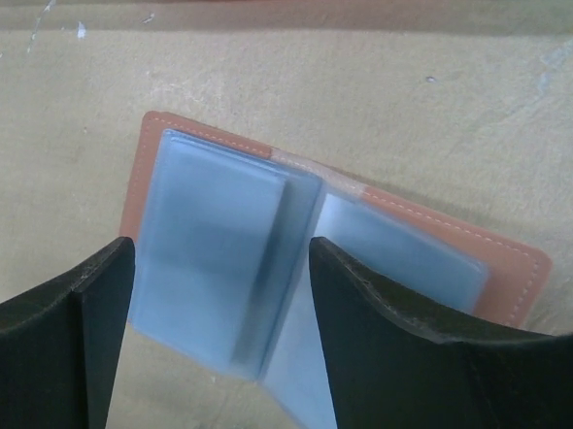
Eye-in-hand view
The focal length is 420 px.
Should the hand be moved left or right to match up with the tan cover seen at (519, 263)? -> right
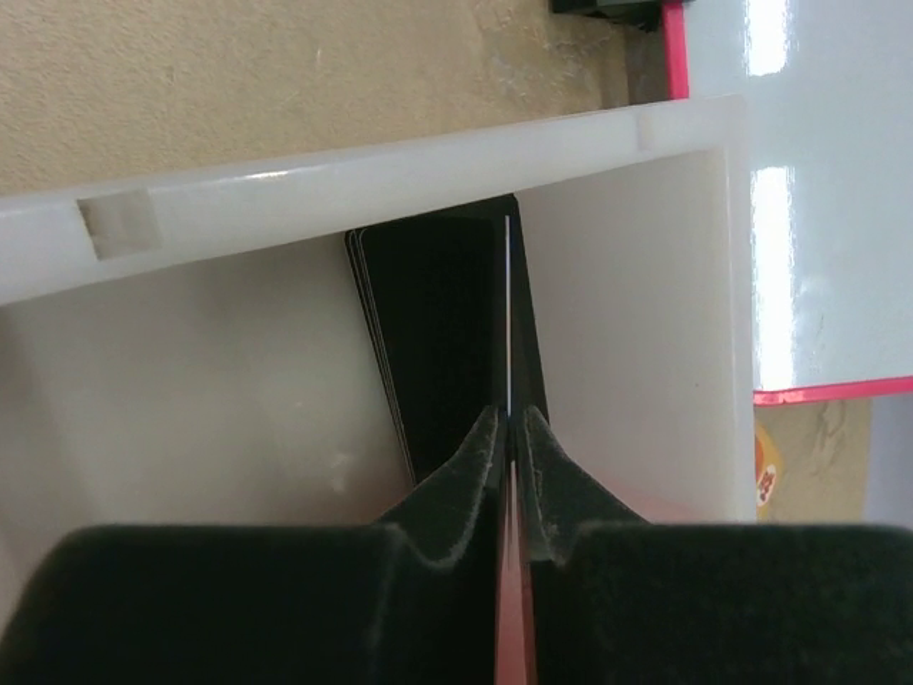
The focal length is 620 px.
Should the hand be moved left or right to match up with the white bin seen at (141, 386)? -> left
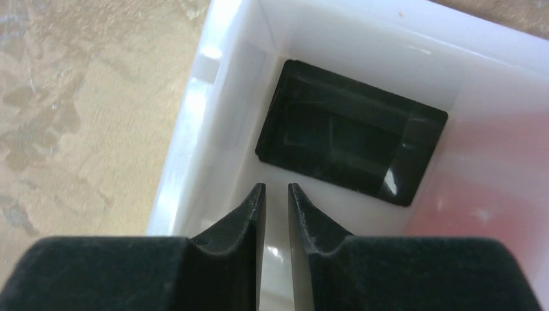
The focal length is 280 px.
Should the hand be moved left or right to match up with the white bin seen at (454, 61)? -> right
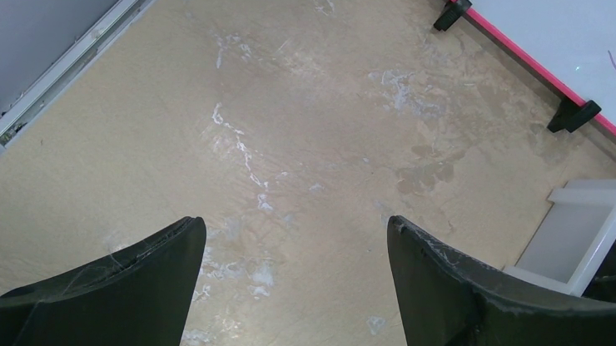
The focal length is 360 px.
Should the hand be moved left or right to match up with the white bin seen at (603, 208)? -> right
